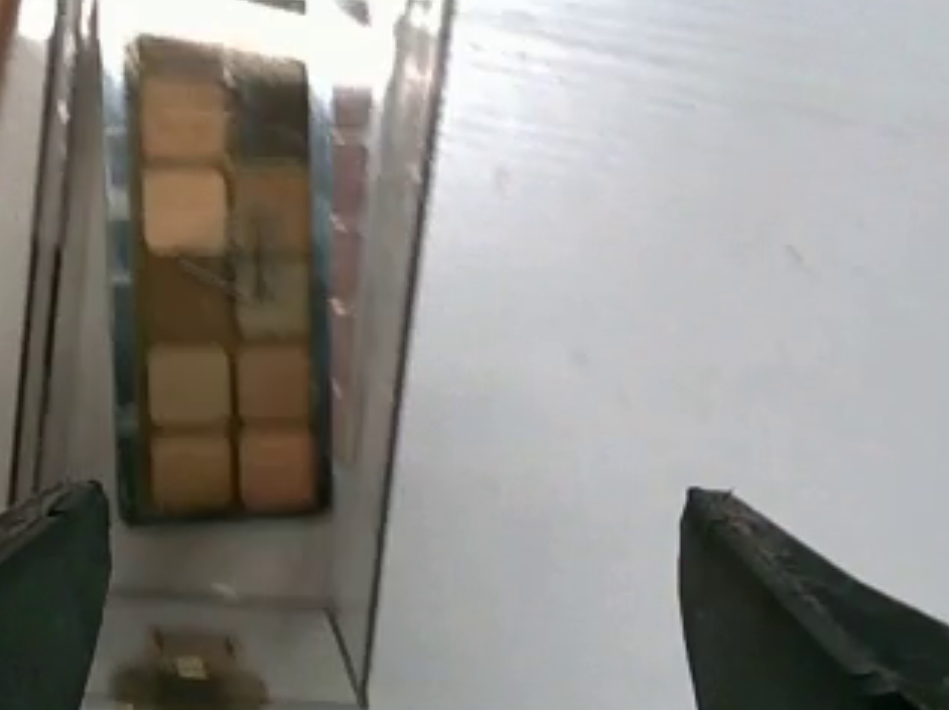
| object length the long brown eyeshadow palette at <222, 306> | 4.4 inches |
| the long brown eyeshadow palette at <222, 306> physical width | 1.9 inches |
